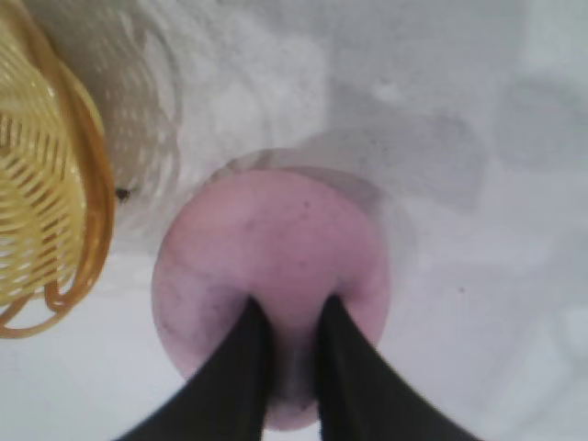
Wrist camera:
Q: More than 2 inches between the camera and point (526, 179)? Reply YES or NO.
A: YES
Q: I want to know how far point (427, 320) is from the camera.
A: 5.6 inches
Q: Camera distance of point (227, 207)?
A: 4.7 inches
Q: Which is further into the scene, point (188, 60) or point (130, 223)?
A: point (130, 223)
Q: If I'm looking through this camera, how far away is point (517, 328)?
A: 5.5 inches
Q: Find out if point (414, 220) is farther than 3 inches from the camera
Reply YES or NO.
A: YES
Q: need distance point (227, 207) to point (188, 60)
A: 1.6 inches
